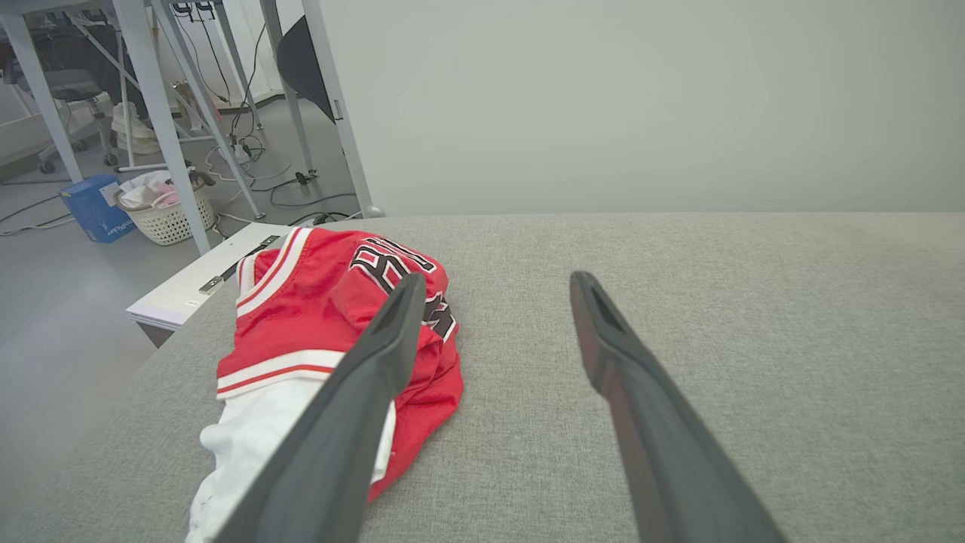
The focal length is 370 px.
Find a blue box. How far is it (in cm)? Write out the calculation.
Position in the image: (102, 217)
Edges: (86, 179), (114, 240)
Size in the image = √((114 - 86)² + (240 - 179)²) = 67 px
Physical size ≈ 22.1 cm
Depth = focal length · physical size / size in the image = 370 · 22.1 / 67 = 122.0 cm
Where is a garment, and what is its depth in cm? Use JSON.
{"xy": [317, 283], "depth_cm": 28.8}
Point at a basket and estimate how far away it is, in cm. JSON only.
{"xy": [162, 223], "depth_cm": 115.4}
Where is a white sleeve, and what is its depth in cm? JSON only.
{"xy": [262, 412], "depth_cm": 23.3}
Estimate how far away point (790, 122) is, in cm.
55.5
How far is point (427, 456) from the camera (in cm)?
22.4
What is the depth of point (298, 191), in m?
1.513
